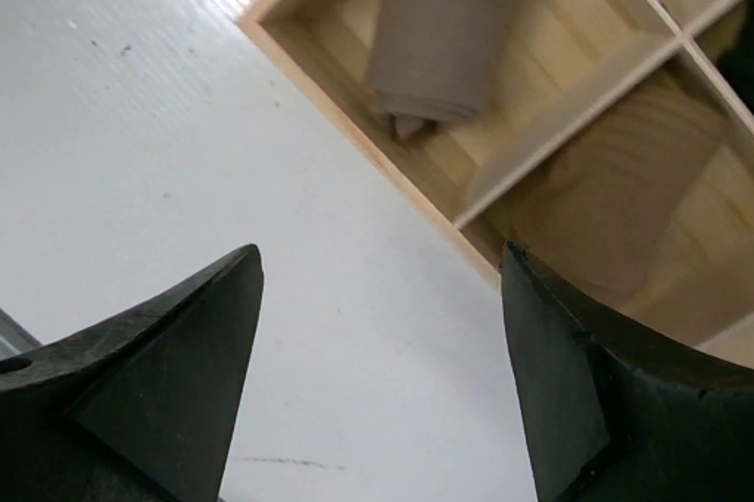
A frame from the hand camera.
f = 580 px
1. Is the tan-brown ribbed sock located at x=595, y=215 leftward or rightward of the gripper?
Going by the photo, right.
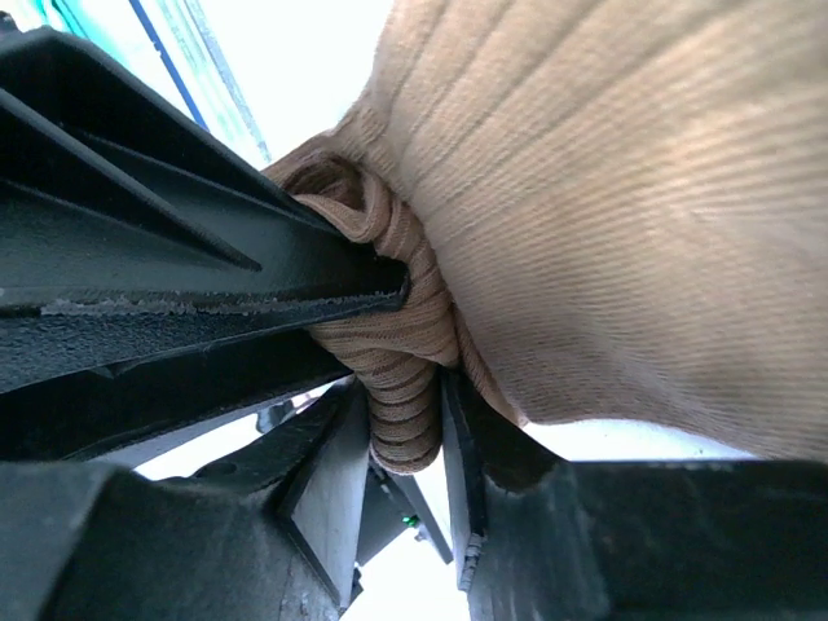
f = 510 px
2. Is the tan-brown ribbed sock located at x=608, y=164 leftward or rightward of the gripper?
Going by the photo, right.
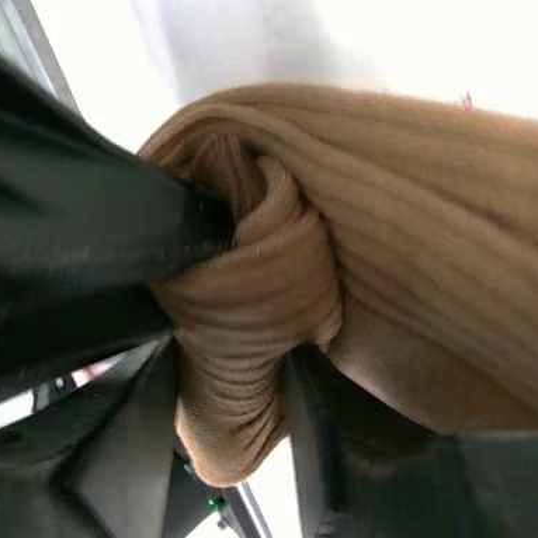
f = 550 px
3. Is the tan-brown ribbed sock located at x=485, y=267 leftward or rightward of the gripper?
Going by the photo, right.
